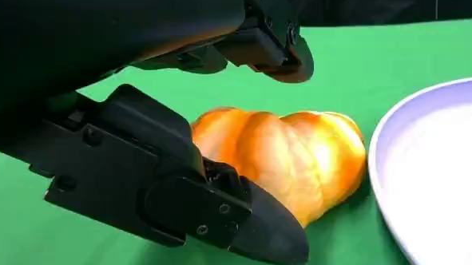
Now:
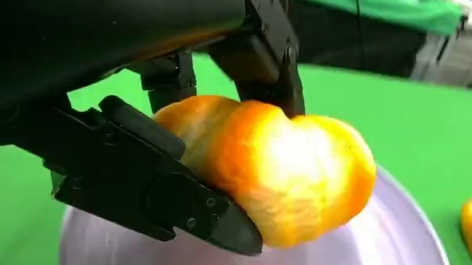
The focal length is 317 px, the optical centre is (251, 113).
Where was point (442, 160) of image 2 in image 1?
out of view
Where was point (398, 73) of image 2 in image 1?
out of view
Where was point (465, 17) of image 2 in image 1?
out of view
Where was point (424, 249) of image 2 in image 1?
out of view
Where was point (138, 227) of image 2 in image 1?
on the gripper
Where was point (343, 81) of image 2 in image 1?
out of view
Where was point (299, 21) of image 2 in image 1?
out of view
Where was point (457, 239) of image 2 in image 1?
out of view
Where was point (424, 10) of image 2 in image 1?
out of view
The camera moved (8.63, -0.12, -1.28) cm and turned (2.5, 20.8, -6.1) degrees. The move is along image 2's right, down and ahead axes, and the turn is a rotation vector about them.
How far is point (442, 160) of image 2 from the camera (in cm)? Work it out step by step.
Same point in image 1: out of view, so can't triangulate
Depth by eye ≈ 28.6 cm
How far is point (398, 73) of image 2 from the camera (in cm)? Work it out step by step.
Same point in image 1: out of view, so can't triangulate
Depth by eye ≈ 83.8 cm
